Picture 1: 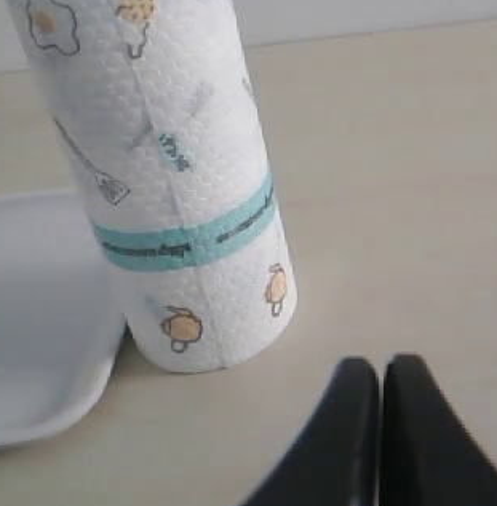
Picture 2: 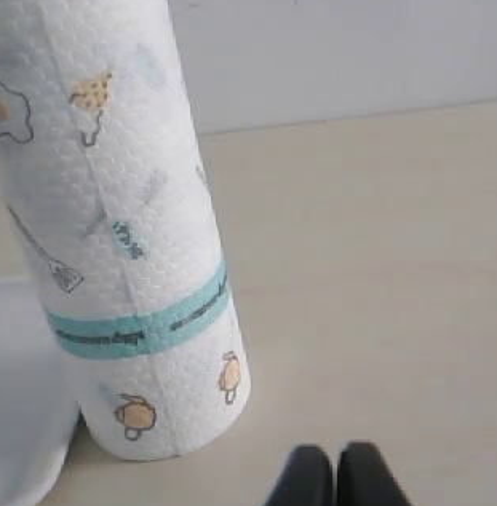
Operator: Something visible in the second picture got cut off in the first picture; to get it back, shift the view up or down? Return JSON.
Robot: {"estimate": "up"}
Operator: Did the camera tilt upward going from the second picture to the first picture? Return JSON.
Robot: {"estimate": "no"}
